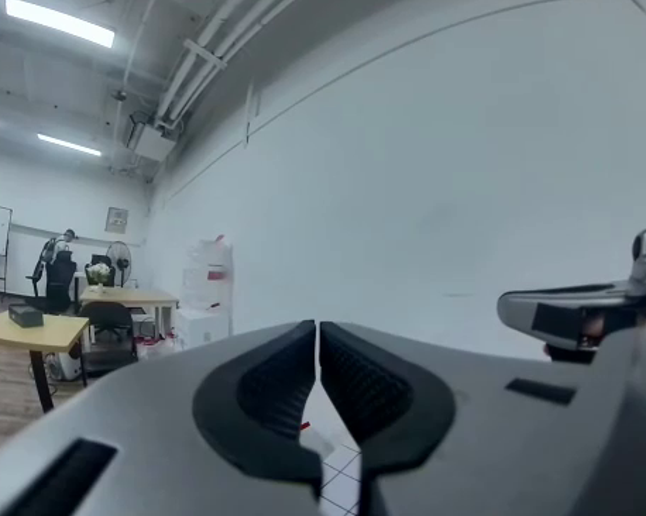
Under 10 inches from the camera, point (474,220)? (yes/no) No
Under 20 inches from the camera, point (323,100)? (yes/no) No
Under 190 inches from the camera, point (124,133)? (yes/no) Yes
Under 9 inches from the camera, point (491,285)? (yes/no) No
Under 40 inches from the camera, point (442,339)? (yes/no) Yes
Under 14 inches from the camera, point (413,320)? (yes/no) No
